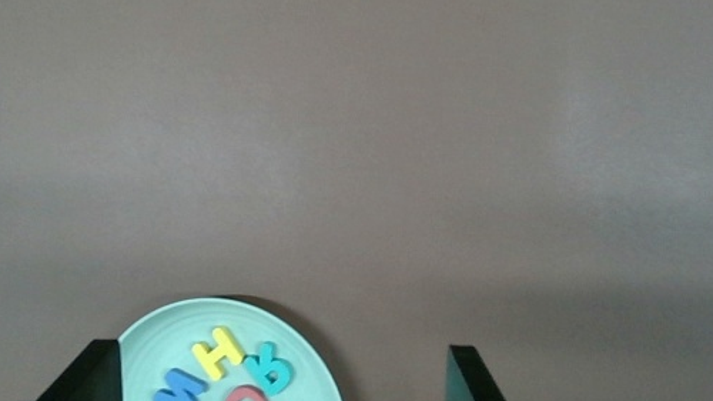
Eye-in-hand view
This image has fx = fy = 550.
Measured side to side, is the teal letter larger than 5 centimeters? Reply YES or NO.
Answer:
NO
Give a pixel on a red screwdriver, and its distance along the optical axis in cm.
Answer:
red screwdriver not found
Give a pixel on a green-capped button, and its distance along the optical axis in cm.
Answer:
not in this picture
